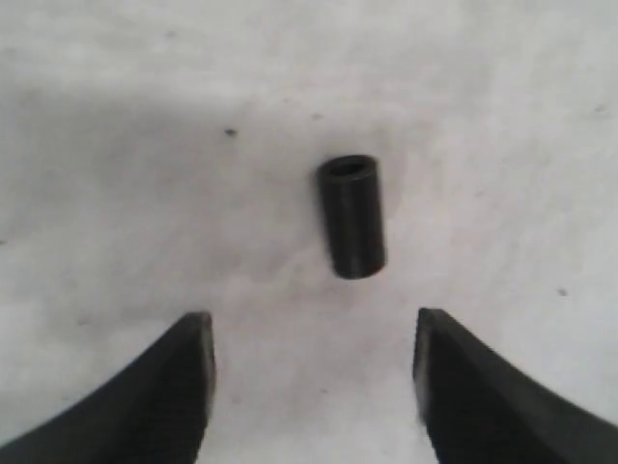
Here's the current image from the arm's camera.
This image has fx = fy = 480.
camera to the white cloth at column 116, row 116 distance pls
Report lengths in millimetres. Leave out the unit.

105

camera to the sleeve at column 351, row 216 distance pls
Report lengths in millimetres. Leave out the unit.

135

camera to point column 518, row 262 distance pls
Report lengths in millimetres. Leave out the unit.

189

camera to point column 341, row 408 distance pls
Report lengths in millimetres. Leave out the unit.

168

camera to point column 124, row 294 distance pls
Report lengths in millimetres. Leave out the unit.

119

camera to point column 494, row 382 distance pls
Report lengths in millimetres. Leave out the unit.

81

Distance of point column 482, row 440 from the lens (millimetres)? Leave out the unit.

66

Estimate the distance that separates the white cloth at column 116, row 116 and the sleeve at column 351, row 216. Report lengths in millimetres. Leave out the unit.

66

